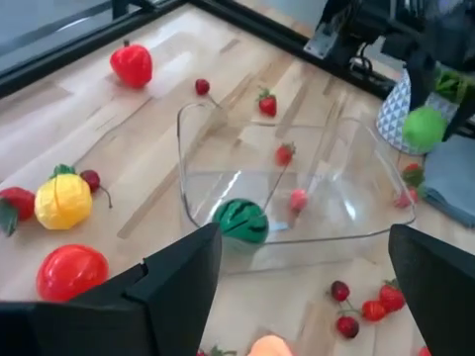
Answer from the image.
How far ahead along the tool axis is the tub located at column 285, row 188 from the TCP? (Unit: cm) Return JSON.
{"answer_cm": 33.3}
